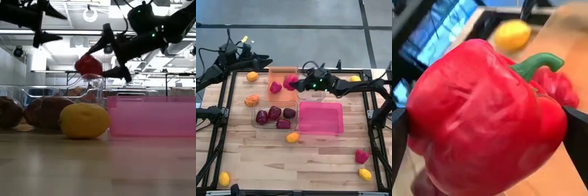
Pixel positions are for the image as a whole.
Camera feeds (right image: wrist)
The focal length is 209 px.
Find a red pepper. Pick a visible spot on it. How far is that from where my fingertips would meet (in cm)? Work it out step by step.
Where the fingertips would meet: pixel (489, 117), depth ~ 10.9 cm
Red pepper: pixel (483, 128), depth ~ 8.5 cm
Ahead = object depth - fingertip depth = 8.5 - 10.9 = -2.4 cm
Right of the fingertips ~ -0.5 cm
Down from the fingertips ~ 0.1 cm
Straight-line distance = sqrt(ahead**2 + right**2 + down**2) = sqrt((-2.4)**2 + (-0.5)**2 + 0.1**2) = 2.5 cm
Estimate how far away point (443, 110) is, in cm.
9.3
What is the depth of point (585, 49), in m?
0.317
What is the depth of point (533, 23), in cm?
42.5
